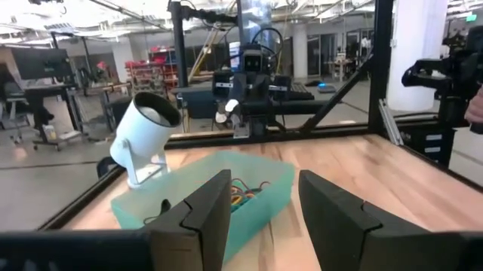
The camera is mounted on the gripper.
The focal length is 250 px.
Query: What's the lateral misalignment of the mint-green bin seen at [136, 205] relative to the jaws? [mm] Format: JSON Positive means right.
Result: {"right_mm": -175}
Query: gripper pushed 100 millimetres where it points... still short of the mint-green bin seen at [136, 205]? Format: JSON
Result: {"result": true}
